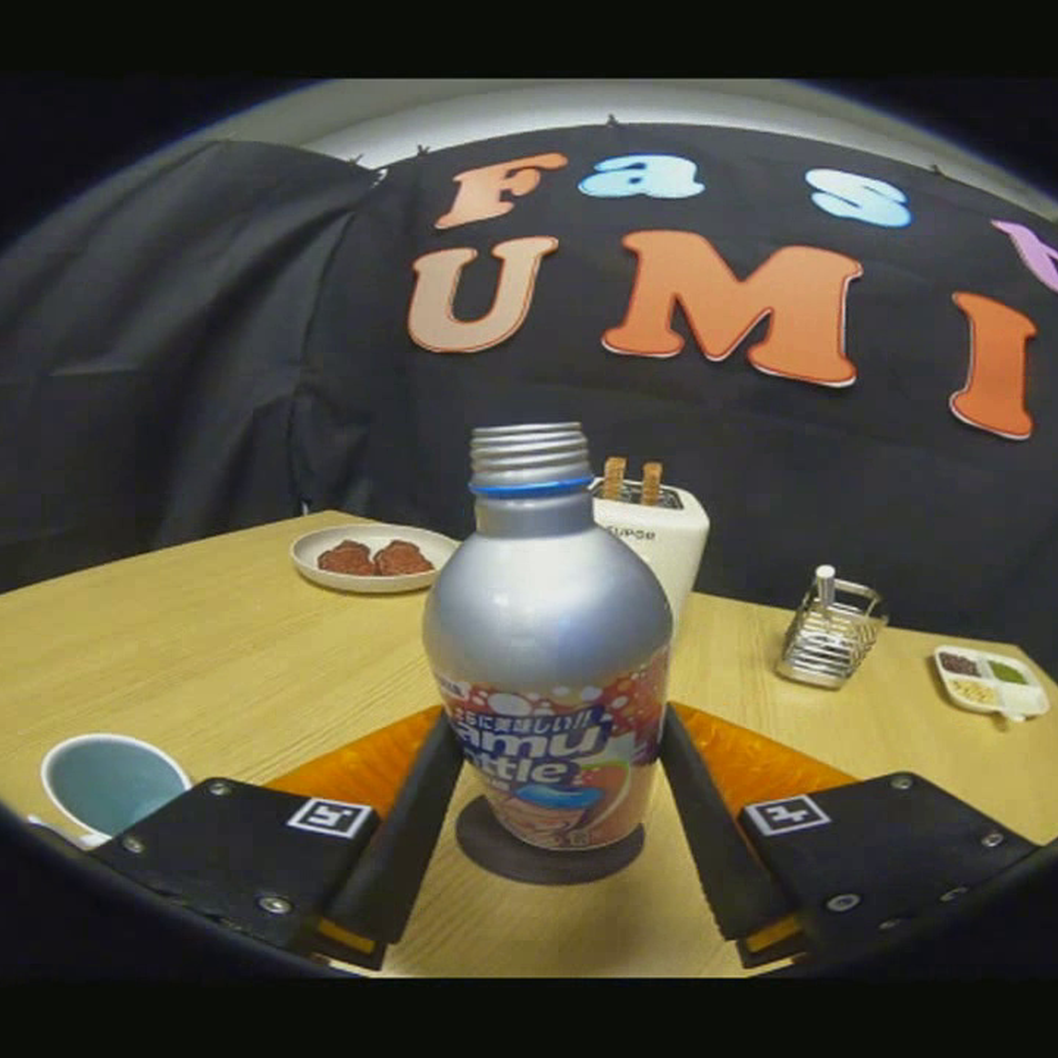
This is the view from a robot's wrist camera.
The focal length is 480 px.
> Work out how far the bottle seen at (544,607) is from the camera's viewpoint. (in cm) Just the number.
10.2
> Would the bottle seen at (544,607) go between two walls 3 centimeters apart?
Nope.
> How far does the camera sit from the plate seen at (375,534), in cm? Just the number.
61.8
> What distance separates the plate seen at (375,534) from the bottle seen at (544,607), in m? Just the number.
0.568
